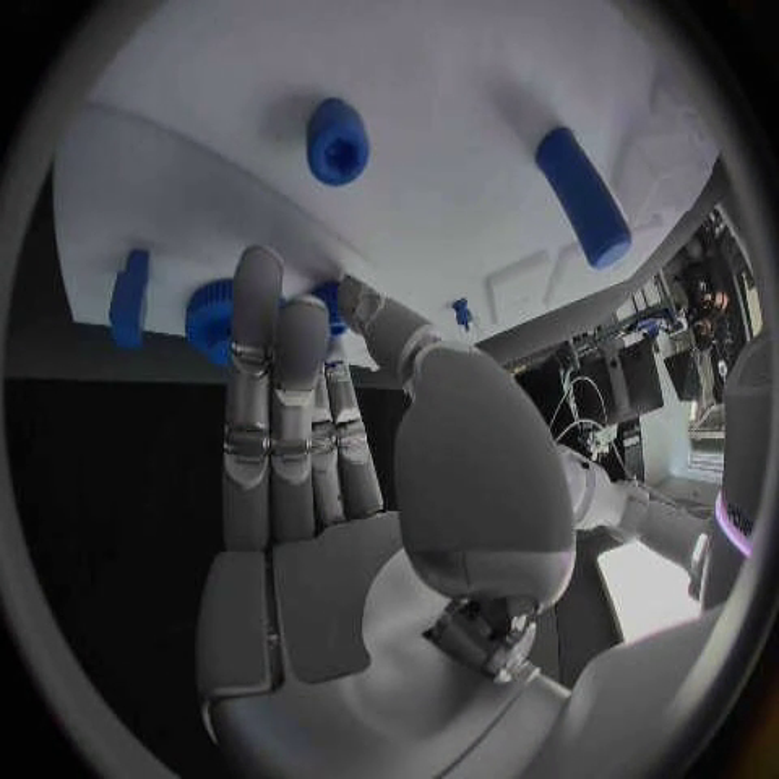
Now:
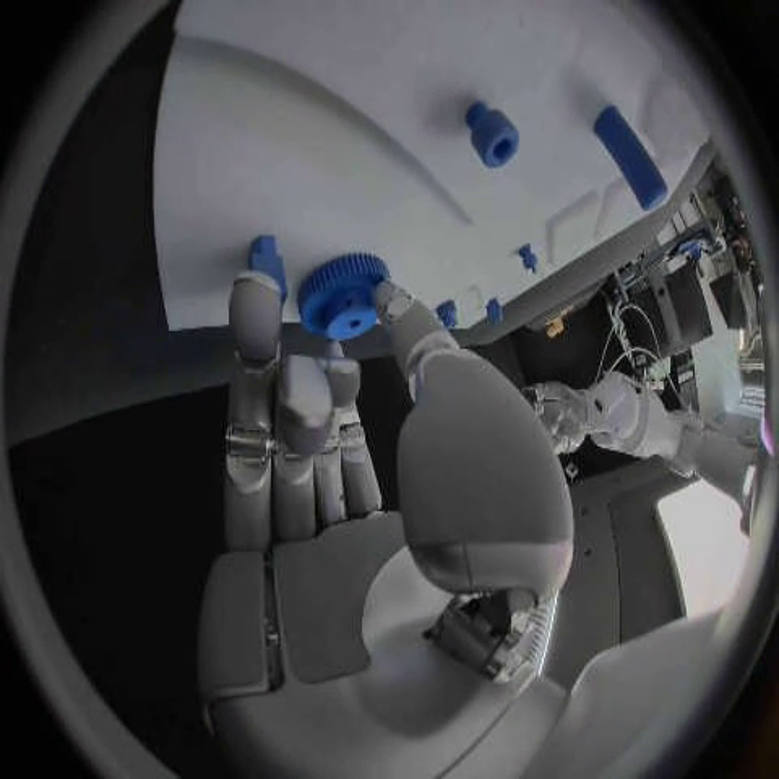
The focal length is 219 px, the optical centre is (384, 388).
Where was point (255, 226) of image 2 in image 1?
[130, 240]
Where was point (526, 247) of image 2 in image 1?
[461, 301]
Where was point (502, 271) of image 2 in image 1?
[433, 324]
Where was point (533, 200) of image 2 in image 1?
[463, 248]
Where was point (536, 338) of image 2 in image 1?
hidden
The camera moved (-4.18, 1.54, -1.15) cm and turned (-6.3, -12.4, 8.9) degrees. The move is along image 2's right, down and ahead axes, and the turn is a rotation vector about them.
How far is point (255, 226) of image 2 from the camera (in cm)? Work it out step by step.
Match in image 1: (130, 240)
Lens distortion: too large to triangulate
Depth by eye ≈ 6.8 cm
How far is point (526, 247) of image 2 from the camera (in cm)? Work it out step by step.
Match in image 1: (461, 301)
Lens distortion: too large to triangulate
Depth by eye ≈ 15.7 cm
